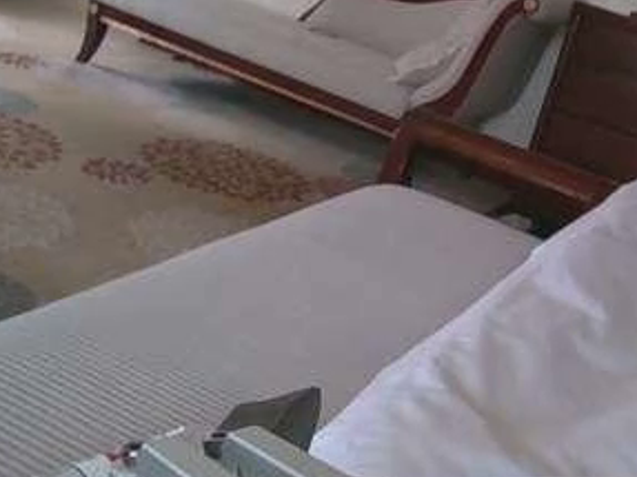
Prompt: I want the one farther from the camera, the spot at pixel <564, 302> or the spot at pixel <593, 132>.
A. the spot at pixel <564, 302>
B. the spot at pixel <593, 132>
Response: B. the spot at pixel <593, 132>

Prompt: Please determine whether the spot at pixel <92, 143> is closer to the camera than the spot at pixel <451, 296>.
A. No
B. Yes
Response: A. No

Prompt: Order the spot at pixel <245, 56> and the spot at pixel <92, 262> by distance to the camera: which is closest?
A. the spot at pixel <92, 262>
B. the spot at pixel <245, 56>
Response: A. the spot at pixel <92, 262>

Prompt: What's the camera's distance to the spot at pixel <32, 362>?
A. 6.4 feet
B. 3.0 feet
Response: B. 3.0 feet

Prompt: I'd like to know the distance between the spot at pixel <593, 132> and the spot at pixel <245, 56>.
A. 4.5 feet
B. 8.9 feet
C. 6.3 feet
D. 12.5 feet
Response: A. 4.5 feet

Prompt: What distance is there between the spot at pixel <451, 296> and the spot at pixel <92, 262>?
A. 6.2 feet
B. 10.6 feet
C. 18.1 feet
D. 3.6 feet
Response: D. 3.6 feet

